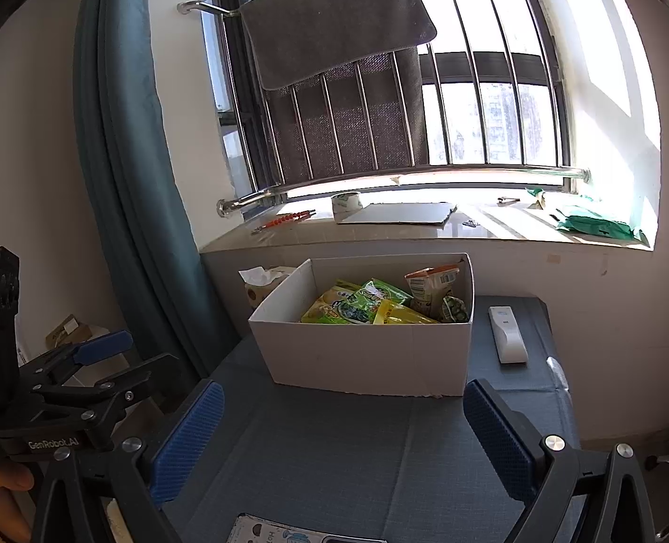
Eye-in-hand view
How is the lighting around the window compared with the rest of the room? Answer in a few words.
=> Very bright, partly overexposed
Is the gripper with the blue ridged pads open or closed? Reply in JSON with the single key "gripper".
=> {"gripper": "open"}
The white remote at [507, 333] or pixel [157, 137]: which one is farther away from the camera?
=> Pixel [157, 137].
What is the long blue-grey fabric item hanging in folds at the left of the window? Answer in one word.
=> Curtain
